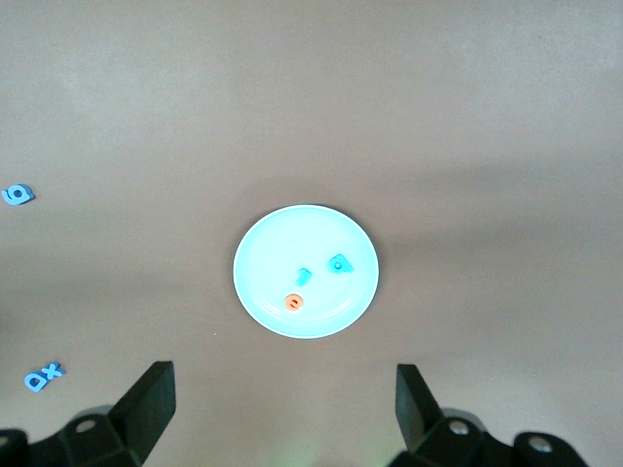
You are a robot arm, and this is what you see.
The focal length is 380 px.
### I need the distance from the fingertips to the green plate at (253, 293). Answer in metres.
That's about 0.386 m.

